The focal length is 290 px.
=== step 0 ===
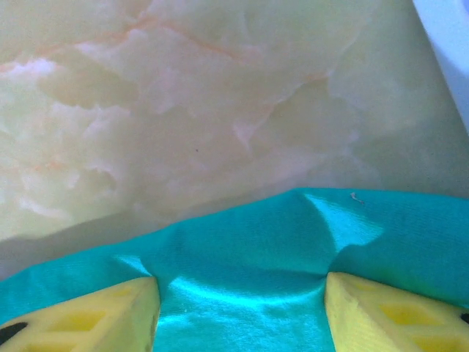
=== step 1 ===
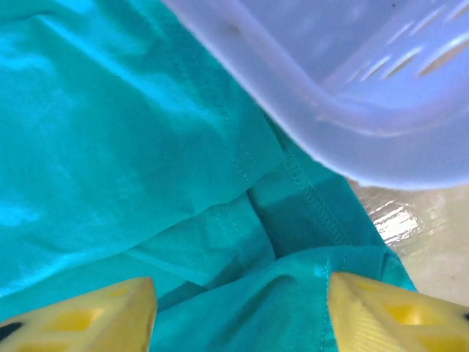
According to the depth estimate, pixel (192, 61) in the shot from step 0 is 82 millimetres from the camera.
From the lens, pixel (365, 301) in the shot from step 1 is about 70 millimetres away.
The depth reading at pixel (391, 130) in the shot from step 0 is 82 millimetres.
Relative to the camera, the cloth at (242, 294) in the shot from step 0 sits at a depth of 89 millimetres.
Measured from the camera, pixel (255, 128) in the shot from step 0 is 85 millimetres away.
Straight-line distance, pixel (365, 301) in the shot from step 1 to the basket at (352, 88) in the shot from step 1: 72 millimetres.
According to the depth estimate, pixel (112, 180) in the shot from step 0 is 92 millimetres from the camera.
